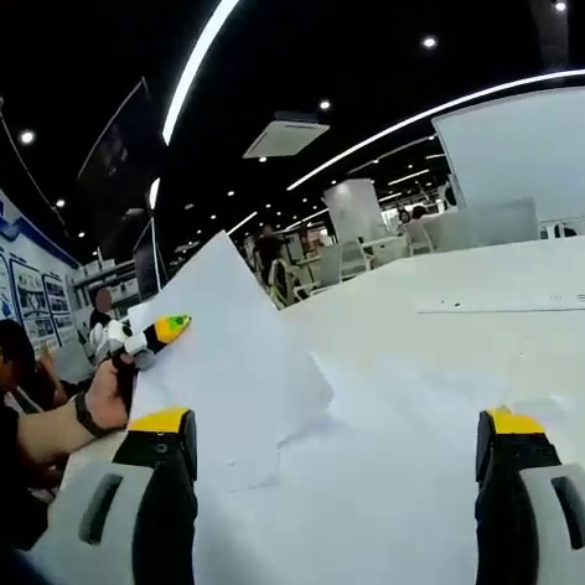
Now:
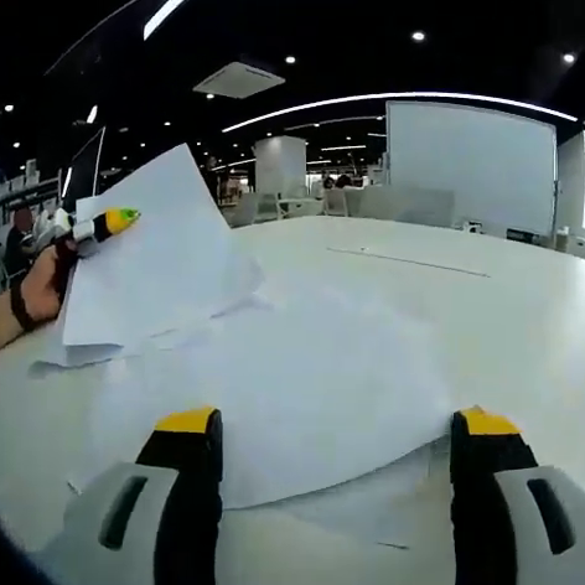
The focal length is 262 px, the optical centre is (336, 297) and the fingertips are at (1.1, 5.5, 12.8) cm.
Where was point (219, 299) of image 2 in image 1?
[286, 421]
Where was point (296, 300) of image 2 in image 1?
[377, 404]
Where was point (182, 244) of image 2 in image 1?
[238, 355]
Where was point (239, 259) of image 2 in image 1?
[302, 363]
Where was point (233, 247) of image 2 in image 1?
[293, 348]
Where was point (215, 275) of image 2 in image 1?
[278, 392]
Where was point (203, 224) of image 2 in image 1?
[258, 324]
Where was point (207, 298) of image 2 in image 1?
[272, 419]
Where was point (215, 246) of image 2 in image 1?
[273, 349]
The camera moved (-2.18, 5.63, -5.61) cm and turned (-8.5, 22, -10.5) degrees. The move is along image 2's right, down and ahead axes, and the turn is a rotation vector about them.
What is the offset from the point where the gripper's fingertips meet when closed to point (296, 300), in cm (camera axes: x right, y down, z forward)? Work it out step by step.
In image 1: (377, 404)
Lens distortion: too large to triangulate
Depth ≈ 26.4 cm
Right of the camera = (x - centre x) * depth / focal length = (296 - 336) * 26.4 / 262 = -4.0 cm
Down from the camera = (y - centre y) * depth / focal length = (300 - 297) * 26.4 / 262 = 0.3 cm
From the fingertips = (right, down, depth) - fingertips = (-4.0, 0.3, 26.4) - (1.1, 5.5, 12.8) = (-5.1, -5.2, 13.6) cm
Between the fingers? no
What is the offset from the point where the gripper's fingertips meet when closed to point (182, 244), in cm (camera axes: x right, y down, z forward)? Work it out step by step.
In image 1: (238, 355)
Lens distortion: too large to triangulate
Depth ≈ 25.7 cm
Right of the camera ≈ -17.5 cm
Down from the camera ≈ -6.0 cm
From the fingertips = (right, down, depth) - fingertips = (-17.5, -6.0, 25.7) - (1.1, 5.5, 12.8) = (-18.6, -11.5, 12.9) cm
Between the fingers? no
